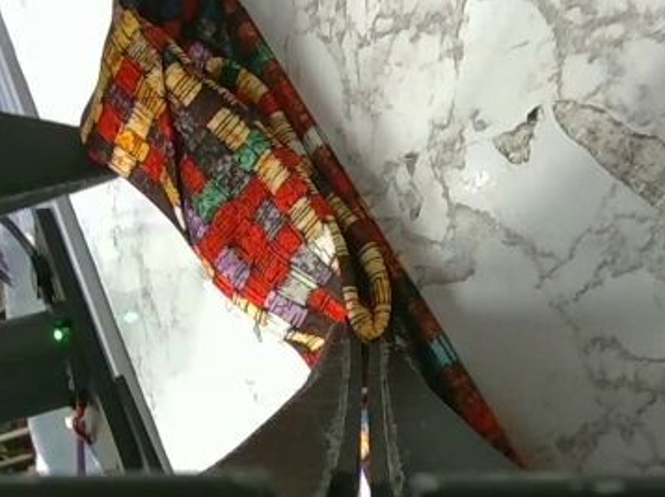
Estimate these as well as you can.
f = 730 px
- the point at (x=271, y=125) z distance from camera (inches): 6.5
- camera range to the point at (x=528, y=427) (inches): 4.9
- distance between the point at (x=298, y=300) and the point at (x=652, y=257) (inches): 3.0
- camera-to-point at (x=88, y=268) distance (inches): 17.8
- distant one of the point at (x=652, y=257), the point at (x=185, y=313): point at (x=185, y=313)
